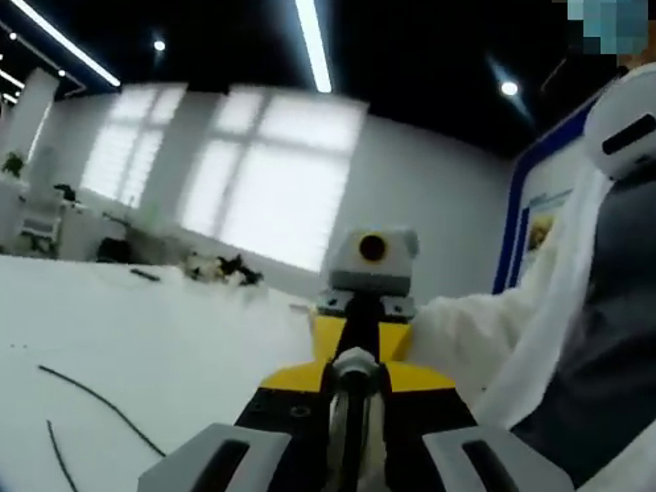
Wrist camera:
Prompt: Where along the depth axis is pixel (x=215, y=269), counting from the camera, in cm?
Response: 165

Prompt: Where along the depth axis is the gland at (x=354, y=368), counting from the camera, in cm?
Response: 11

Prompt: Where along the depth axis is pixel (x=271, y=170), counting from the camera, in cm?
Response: 256

